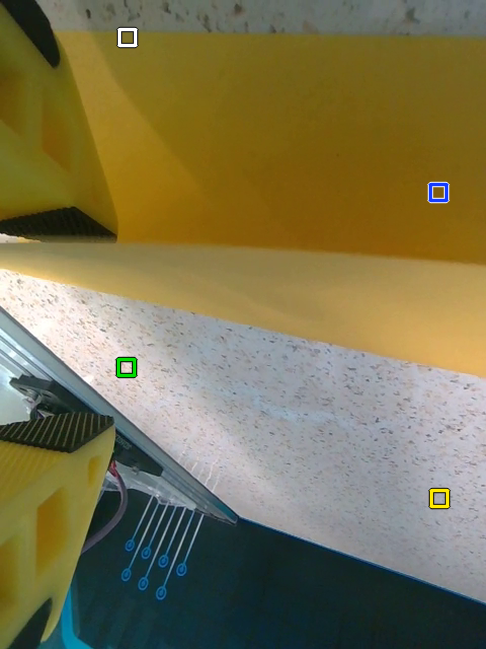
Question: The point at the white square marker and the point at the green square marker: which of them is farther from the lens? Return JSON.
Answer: {"answer": "point at the green square marker"}

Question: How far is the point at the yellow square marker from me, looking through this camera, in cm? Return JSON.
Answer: {"answer_cm": 23}

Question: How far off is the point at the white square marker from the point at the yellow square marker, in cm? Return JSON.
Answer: {"answer_cm": 26}

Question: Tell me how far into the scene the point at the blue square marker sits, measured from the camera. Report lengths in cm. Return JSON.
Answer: {"answer_cm": 8}

